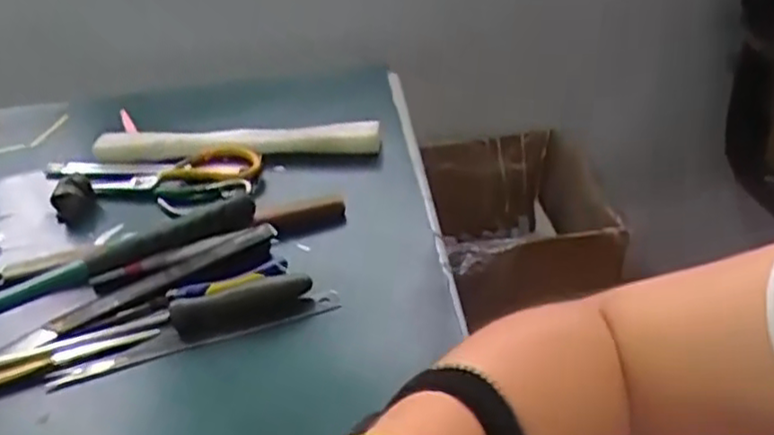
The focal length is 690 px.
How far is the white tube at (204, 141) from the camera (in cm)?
71.0
